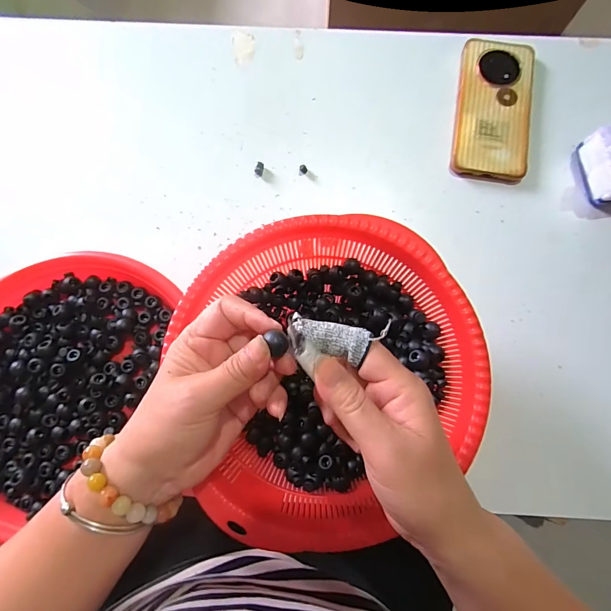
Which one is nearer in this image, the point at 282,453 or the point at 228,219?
the point at 282,453

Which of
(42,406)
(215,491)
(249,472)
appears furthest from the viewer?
(42,406)

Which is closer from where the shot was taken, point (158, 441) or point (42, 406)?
point (158, 441)

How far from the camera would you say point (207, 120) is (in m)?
0.398

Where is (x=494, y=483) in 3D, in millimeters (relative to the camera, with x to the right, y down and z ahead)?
(276, 260, 526)

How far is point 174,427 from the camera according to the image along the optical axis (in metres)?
0.195

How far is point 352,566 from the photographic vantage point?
0.338 m

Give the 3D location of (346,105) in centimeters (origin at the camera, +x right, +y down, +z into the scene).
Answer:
(4.6, -22.4, 40.3)

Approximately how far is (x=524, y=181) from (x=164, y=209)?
38.0cm

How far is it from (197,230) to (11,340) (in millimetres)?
204

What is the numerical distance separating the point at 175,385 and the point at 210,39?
0.408m

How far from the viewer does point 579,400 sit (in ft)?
1.381

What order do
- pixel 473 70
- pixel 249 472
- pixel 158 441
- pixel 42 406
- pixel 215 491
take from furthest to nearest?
pixel 473 70
pixel 42 406
pixel 249 472
pixel 215 491
pixel 158 441

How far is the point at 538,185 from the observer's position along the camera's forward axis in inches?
15.06

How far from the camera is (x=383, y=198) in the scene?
1.263 ft

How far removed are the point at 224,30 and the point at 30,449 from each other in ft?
1.587

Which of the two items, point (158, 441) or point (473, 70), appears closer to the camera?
point (158, 441)

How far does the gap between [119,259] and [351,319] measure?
234 mm

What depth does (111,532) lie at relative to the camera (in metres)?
0.212

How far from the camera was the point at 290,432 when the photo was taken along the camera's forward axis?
1.014 feet

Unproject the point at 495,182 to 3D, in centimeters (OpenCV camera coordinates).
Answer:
(20.2, -13.1, 38.3)

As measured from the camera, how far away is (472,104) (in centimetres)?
38.8
